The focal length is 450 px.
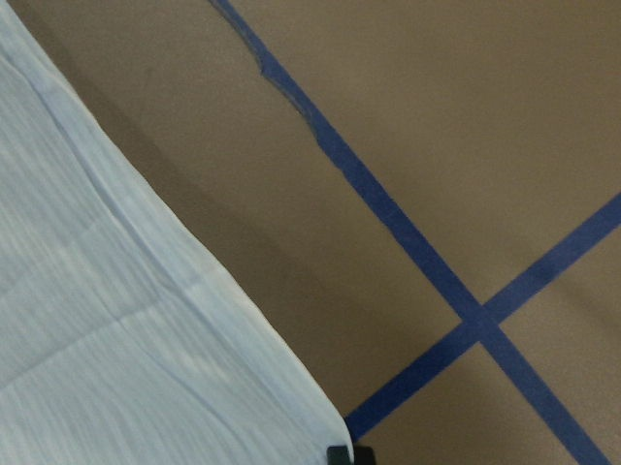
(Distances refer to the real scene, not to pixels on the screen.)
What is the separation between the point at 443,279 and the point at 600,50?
0.12 metres

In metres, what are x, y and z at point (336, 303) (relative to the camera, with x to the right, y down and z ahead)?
(0.010, 0.030, 0.187)

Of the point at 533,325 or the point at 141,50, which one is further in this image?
the point at 141,50

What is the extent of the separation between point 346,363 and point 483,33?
154 millimetres

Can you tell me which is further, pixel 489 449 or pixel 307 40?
pixel 307 40

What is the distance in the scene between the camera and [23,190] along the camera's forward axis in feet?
0.63

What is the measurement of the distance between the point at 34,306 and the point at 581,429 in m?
0.23

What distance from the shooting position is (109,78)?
202 millimetres

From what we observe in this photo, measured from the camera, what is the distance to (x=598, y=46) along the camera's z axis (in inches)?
7.60

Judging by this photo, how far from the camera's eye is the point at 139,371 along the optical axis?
7.16 inches

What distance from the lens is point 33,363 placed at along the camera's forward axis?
0.608ft

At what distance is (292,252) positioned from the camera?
0.622 ft

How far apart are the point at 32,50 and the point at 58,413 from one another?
15.7 centimetres

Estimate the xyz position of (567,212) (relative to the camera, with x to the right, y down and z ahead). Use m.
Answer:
(0.106, -0.008, 0.186)

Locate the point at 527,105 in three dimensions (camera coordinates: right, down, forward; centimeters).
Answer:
(9.2, -5.4, 19.2)

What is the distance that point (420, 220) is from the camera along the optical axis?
189mm

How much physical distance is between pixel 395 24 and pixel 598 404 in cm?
17.9

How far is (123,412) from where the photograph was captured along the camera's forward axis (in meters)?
0.18

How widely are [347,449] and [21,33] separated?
0.733 feet

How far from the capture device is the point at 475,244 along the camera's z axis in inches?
7.34
